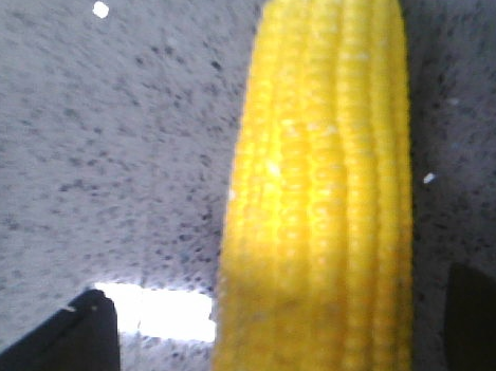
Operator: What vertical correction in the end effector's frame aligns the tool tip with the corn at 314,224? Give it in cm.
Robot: up: 2.0 centimetres
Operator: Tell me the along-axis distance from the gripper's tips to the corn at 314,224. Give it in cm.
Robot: 0.9 centimetres
